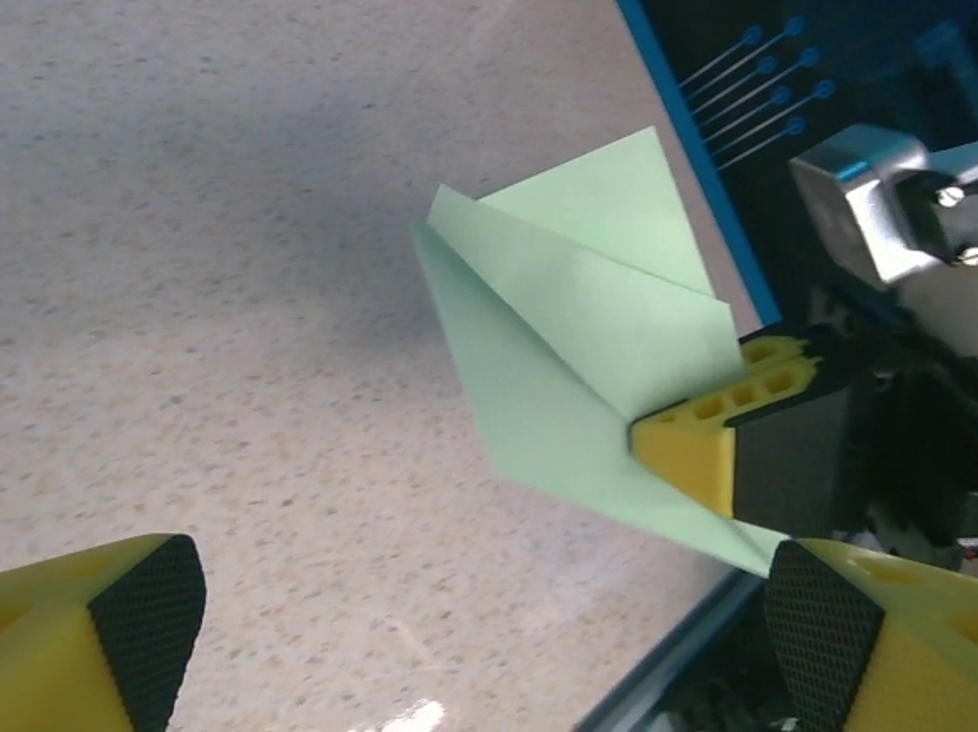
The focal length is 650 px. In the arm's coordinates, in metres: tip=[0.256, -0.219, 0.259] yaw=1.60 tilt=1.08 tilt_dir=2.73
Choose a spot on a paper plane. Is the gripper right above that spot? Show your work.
Paper plane: at (575, 348)
Where the gripper would land: (121, 612)
Error right in the image ≈ 0.085 m
Error up in the image ≈ 0.080 m
Image right, in the arm's axes = (cos(yaw), sin(yaw)) = (cos(1.60), sin(1.60)) = (-0.029, 1.000)
Image up, in the arm's axes = (-sin(yaw), cos(yaw)) = (-1.000, -0.029)
Move = error right * image right + error up * image up = 0.085 * (-0.029, 1.000) + 0.080 * (-1.000, -0.029) = (-0.082, 0.083) m
New position = tip + move = (0.256, -0.219) + (-0.082, 0.083) = (0.174, -0.136) m
Length of the move = sqrt((-0.082)^2 + 0.083^2) = 0.117 m
Lined up (within 0.02 m)? 0.117 >= 0.02, so no
